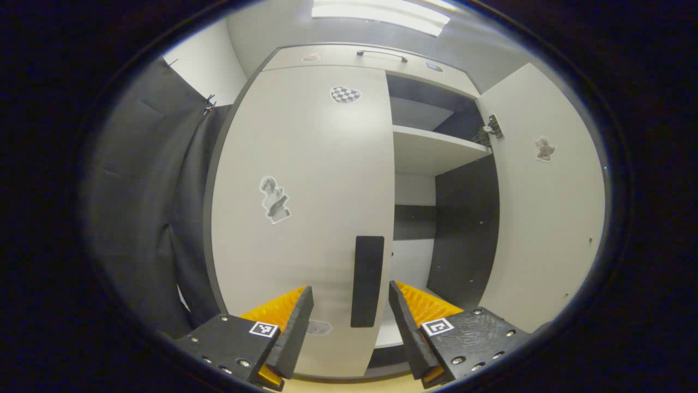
I need to know: is the surface at <464, 246> nearer the camera than the surface at <338, 185> is?
No.

Distance from camera to the surface at <452, 115>: does it exceed 65 cm?
No.

Tell me how far into the scene the surface at <431, 150> sits, measured from the camera.
Roughly 33.9 cm from the viewpoint.

Which is closer to where the photo was taken from, the surface at <447, 212> or the surface at <253, 162>?
The surface at <253, 162>, it seems.

What's the distance from my viewpoint to the surface at <241, 311>?
The depth is 19.4 cm.

How far off is the surface at <338, 185> from the surface at <447, 212>?
Around 42.0 cm.

